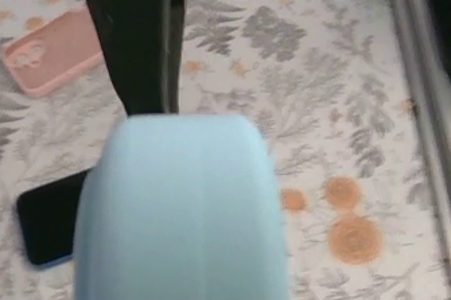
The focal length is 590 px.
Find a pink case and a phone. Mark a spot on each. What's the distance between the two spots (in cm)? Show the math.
Pink case: at (55, 53), depth ≈ 57.2 cm
Phone: at (47, 203), depth ≈ 47.2 cm
Offset in the image plane ≈ 14.0 cm
Depth offset = 57.2 - 47.2 = 10.0 cm
Distance = √(offset in the image plane² + depth offset²) = √(14.0² + 10.0²) = 17.2 cm
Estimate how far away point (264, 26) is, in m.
0.562
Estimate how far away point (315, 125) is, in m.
0.493
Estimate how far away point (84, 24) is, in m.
0.588
